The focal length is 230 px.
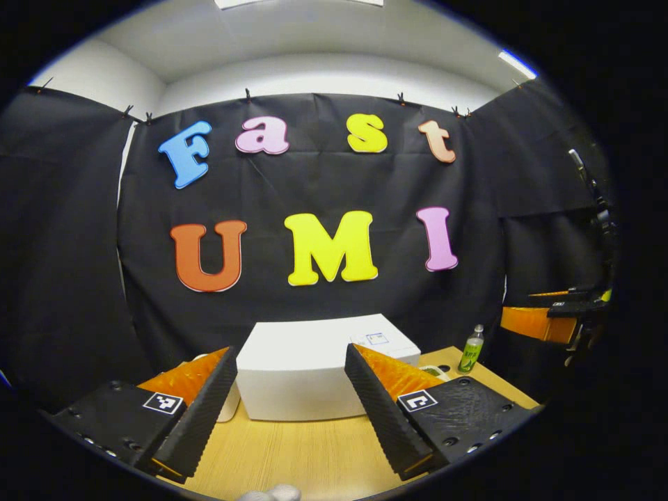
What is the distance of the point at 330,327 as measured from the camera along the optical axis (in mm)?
561

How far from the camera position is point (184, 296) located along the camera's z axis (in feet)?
2.212

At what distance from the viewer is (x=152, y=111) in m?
0.652

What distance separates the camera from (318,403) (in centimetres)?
37.6

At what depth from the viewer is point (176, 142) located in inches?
26.81

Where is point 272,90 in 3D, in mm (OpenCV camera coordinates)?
(-251, -898, 796)

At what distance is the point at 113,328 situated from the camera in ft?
1.576

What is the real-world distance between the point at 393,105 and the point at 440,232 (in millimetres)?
779

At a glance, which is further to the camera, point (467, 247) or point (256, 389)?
point (467, 247)

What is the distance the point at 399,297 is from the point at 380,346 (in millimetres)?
439

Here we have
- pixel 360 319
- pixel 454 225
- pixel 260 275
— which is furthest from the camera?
pixel 454 225

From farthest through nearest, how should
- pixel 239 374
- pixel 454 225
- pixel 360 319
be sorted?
pixel 454 225 > pixel 360 319 > pixel 239 374

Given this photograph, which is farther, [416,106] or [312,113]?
[416,106]

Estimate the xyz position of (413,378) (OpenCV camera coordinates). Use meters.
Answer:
(0.046, 0.075, 0.095)

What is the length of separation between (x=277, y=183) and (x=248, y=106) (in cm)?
49.7

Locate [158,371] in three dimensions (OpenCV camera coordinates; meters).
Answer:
(-0.764, 0.639, 0.628)

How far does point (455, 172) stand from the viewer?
87.9cm

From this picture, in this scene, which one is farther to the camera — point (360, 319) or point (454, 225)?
point (454, 225)

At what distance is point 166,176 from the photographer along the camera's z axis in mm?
684

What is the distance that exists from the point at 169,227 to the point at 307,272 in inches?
22.52

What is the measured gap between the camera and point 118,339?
0.492 metres

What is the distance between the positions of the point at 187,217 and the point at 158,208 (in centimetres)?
14.4

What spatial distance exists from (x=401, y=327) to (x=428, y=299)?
6.79 inches
